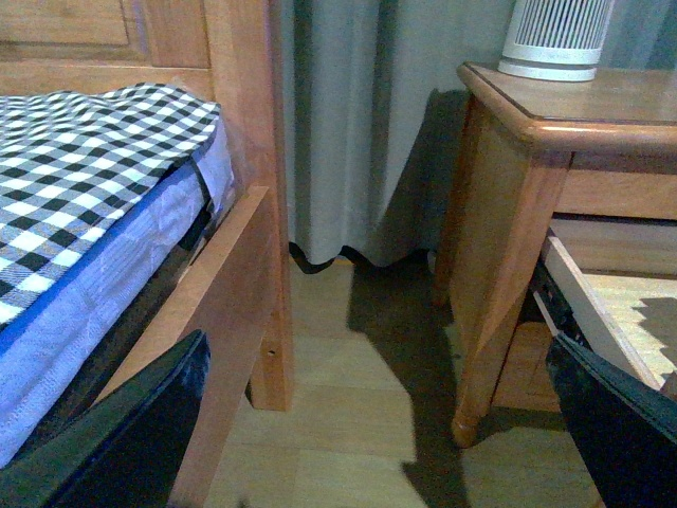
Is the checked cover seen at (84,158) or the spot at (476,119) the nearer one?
checked cover seen at (84,158)
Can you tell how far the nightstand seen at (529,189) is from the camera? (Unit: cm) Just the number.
40.4
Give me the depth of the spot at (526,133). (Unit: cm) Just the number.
38.0
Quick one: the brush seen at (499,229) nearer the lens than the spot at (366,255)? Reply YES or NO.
Brush not visible.
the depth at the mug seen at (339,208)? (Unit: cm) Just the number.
No mug in this image.
